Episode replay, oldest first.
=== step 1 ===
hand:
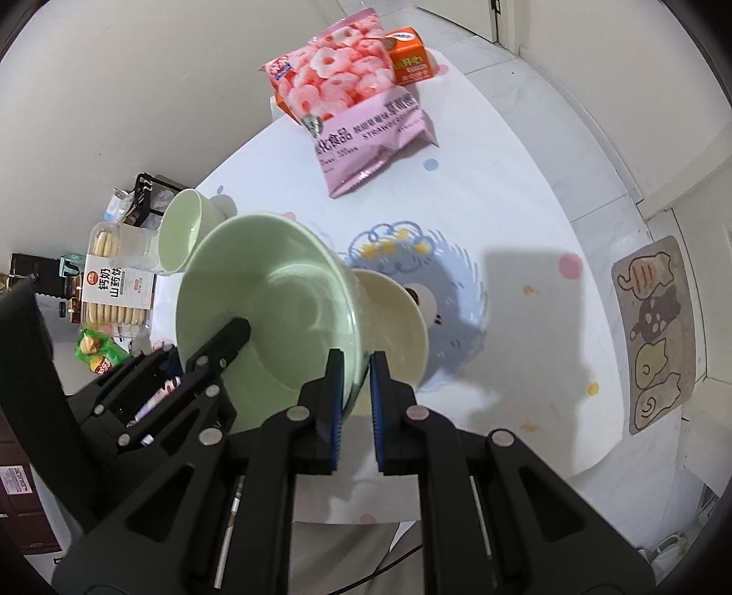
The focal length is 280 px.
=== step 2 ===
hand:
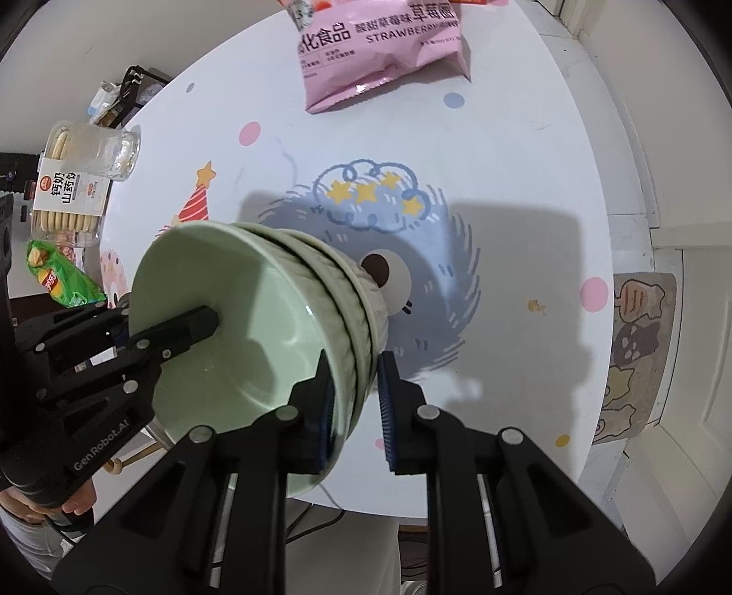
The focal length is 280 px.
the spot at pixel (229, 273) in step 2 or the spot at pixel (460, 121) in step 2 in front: spot at pixel (229, 273) in step 2
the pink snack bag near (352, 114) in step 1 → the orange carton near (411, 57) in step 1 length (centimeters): 11.4
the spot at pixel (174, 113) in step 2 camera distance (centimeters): 24.6
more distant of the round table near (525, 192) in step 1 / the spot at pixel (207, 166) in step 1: spot at pixel (207, 166) in step 1
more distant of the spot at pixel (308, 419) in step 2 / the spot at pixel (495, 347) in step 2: spot at pixel (495, 347) in step 2
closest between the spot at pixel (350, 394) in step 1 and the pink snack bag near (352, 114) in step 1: spot at pixel (350, 394) in step 1
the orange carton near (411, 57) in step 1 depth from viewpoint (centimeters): 22.2
